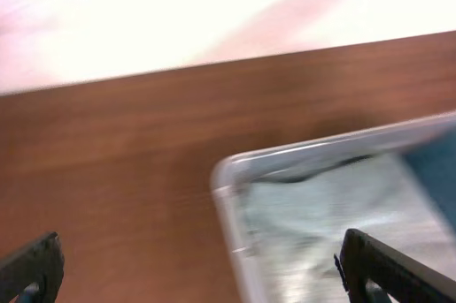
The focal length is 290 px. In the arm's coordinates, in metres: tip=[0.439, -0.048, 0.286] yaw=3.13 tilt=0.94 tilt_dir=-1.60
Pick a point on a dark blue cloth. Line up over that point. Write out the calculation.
Dark blue cloth: pixel (446, 162)
Going straight down, the gripper lands at: (199, 281)
Gap right in the image ≈ 0.274 m
Gap up in the image ≈ 0.116 m
Image right, in the arm's axes = (cos(yaw), sin(yaw)) = (cos(3.13), sin(3.13)) = (-1.000, 0.012)
Image up, in the arm's axes = (-sin(yaw), cos(yaw)) = (-0.012, -1.000)
Move = gap right × image right + gap up × image up = 0.274 × (-1.000, 0.012) + 0.116 × (-0.012, -1.000) = (-0.275, -0.113) m
Target = tip + move = (0.439, -0.048) + (-0.275, -0.113) = (0.164, -0.161) m
Length of the move = √((-0.275)² + (-0.113)²) = 0.297 m
Already lined up (within 0.02 m)? 0.297 ≥ 0.02, so no
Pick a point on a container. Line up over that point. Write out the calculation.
Container: pixel (251, 165)
Going straight down, the gripper lands at: (199, 281)
Gap right in the image ≈ 0.053 m
Gap up in the image ≈ 0.106 m
Image right, in the arm's axes = (cos(yaw), sin(yaw)) = (cos(3.13), sin(3.13)) = (-1.000, 0.012)
Image up, in the arm's axes = (-sin(yaw), cos(yaw)) = (-0.012, -1.000)
Move = gap right × image right + gap up × image up = 0.053 × (-1.000, 0.012) + 0.106 × (-0.012, -1.000) = (-0.054, -0.105) m
Target = tip + move = (0.439, -0.048) + (-0.054, -0.105) = (0.385, -0.153) m
Length of the move = √((-0.054)² + (-0.105)²) = 0.118 m
Already lined up (within 0.02 m)? 0.118 ≥ 0.02, so no
